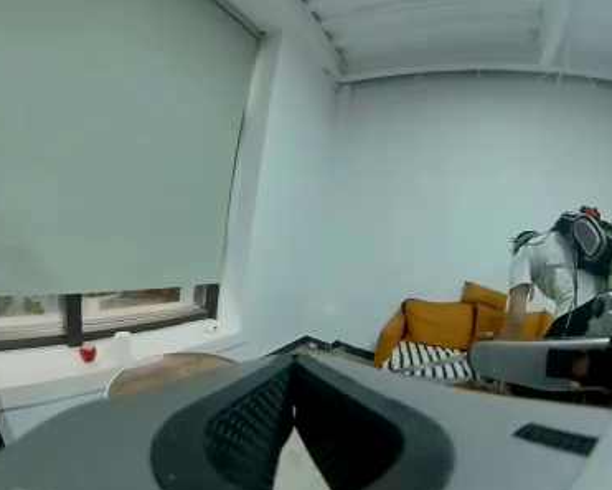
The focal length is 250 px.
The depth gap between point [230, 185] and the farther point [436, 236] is 1.2 ft.
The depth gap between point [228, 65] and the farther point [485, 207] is 1.3 ft.
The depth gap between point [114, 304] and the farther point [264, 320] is 1.7 ft.
